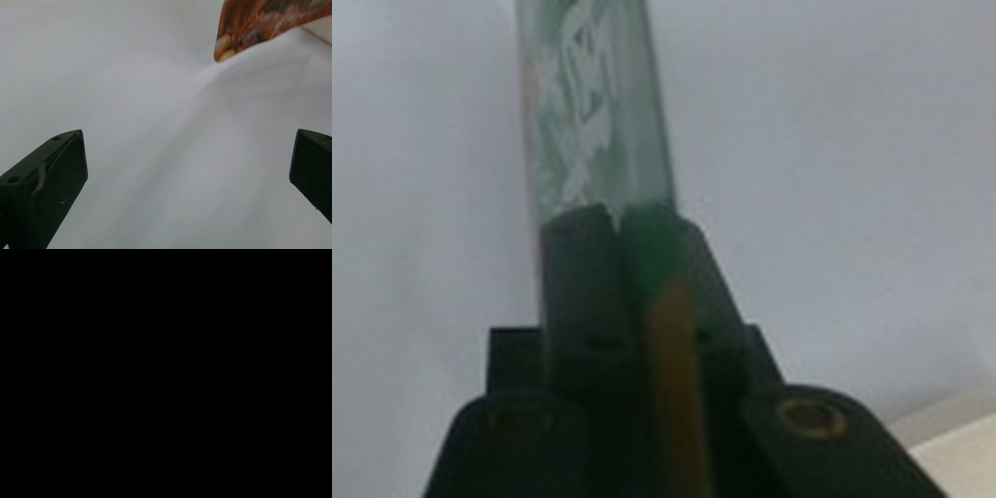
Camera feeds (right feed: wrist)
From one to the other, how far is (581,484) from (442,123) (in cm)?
24.6

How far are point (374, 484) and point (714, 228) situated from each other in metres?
0.146

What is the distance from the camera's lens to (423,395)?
0.295 meters

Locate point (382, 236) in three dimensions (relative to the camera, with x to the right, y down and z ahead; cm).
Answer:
(-9.7, -0.4, 29.3)

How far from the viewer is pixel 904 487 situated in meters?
0.067

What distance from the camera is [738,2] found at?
0.984 ft

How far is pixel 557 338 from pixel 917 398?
0.247m

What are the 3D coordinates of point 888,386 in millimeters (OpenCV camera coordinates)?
(73, 46, 308)

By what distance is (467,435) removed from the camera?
0.070 metres

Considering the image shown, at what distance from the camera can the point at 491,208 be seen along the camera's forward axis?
0.968ft

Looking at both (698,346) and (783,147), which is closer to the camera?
(698,346)

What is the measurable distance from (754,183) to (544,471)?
24.2 cm

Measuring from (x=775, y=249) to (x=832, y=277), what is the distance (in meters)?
0.021

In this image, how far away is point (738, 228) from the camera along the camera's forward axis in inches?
11.90

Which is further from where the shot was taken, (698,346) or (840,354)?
(840,354)

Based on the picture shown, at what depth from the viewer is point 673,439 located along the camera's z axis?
0.083 m

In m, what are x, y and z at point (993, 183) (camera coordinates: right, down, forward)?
(0.107, -0.022, 0.309)

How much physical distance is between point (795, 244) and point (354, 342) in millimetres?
154

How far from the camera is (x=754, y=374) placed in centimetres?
8.6

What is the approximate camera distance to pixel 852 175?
1.001ft
